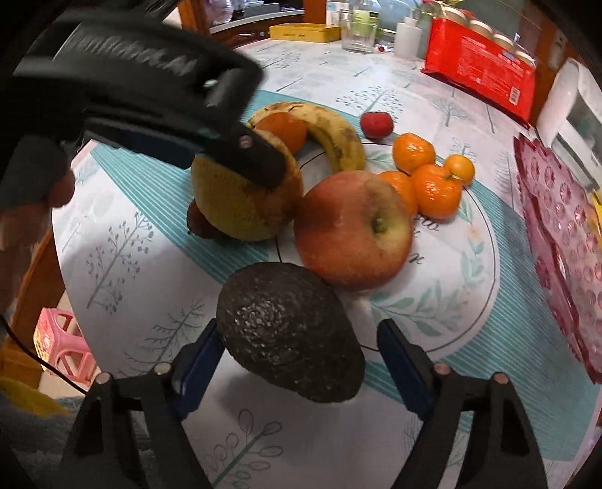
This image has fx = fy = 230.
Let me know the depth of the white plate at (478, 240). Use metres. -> Maybe 0.157 m.
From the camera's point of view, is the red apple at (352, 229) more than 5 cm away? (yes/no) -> yes
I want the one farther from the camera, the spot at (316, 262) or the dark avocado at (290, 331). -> The spot at (316, 262) is further away.
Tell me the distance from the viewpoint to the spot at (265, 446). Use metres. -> About 0.104 m from the camera.
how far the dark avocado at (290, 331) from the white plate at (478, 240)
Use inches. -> They're about 7.1 in apart.
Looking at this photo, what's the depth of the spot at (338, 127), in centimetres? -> Depth: 17.1 cm.
